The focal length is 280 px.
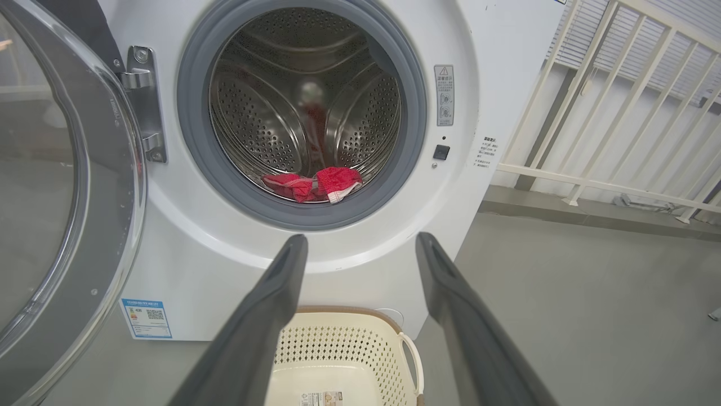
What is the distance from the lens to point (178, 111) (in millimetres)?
342

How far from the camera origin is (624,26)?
1.234 metres

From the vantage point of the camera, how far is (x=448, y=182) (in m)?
0.452

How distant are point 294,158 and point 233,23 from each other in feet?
1.512

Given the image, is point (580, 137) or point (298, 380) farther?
point (580, 137)

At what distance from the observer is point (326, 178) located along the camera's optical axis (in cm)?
49.7

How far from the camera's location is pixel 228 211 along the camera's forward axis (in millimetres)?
427

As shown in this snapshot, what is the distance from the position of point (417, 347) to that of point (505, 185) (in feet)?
4.721

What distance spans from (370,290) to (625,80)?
1.840m

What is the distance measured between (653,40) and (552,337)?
64.41 inches

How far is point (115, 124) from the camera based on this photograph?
203 mm

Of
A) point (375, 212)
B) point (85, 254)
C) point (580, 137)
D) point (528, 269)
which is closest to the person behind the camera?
point (85, 254)

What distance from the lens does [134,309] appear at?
47.6 centimetres

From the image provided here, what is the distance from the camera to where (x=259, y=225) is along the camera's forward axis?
44.8 centimetres

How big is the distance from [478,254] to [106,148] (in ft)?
3.766

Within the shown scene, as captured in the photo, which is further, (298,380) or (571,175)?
(571,175)

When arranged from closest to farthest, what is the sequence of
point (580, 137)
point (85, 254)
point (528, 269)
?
point (85, 254)
point (528, 269)
point (580, 137)

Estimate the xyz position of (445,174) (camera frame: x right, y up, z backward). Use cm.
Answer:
(13.7, 7.3, -44.7)

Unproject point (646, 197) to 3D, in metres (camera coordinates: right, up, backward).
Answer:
(1.992, 0.157, -1.823)

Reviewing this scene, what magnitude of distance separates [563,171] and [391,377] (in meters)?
1.730

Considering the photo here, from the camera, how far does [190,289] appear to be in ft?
1.543

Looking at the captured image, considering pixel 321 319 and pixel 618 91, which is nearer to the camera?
pixel 321 319

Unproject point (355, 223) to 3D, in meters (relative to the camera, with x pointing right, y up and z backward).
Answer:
(-0.011, -0.008, -0.476)
